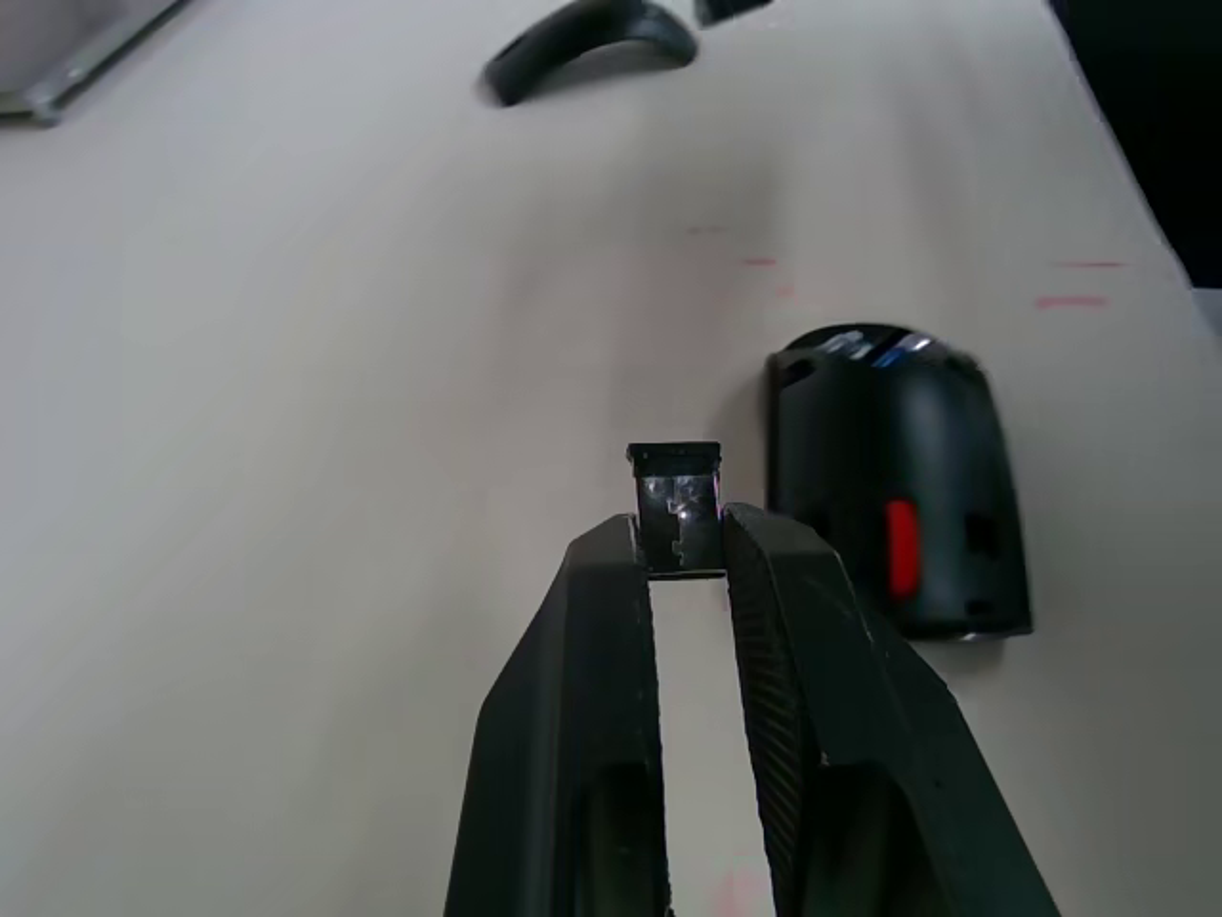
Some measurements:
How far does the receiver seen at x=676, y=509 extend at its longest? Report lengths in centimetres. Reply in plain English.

Physically, the receiver seen at x=676, y=509 is about 1.8cm in length.

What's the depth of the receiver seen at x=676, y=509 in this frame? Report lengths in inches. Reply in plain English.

The z-distance from the camera to the receiver seen at x=676, y=509 is 4.0in.

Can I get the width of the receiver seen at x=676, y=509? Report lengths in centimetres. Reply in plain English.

From the image, the width of the receiver seen at x=676, y=509 is estimated at 1.1cm.

